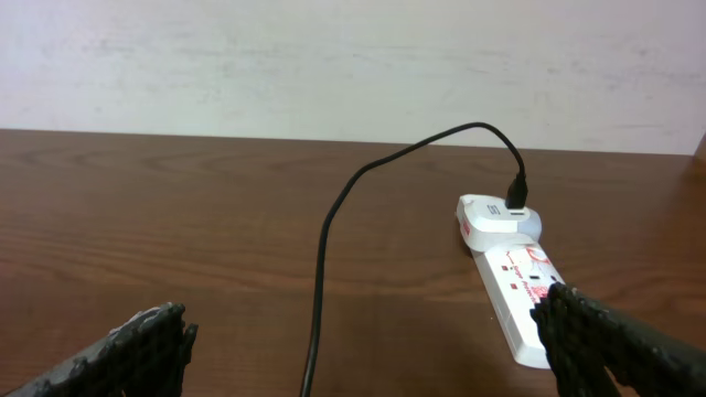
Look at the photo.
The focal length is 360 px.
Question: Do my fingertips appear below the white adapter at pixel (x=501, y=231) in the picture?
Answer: Yes.

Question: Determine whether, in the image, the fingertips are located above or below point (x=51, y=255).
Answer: The fingertips appear below point (x=51, y=255) in the image.

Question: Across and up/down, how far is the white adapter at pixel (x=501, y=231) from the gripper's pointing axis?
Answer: To line the gripper up with the white adapter at pixel (x=501, y=231) in its own frame, it should move 13.7 centimeters right and 9.2 centimeters down.

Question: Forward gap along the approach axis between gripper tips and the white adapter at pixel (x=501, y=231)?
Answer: Along the tool axis, the white adapter at pixel (x=501, y=231) sits beyond the tool tip by 21.3 centimeters.

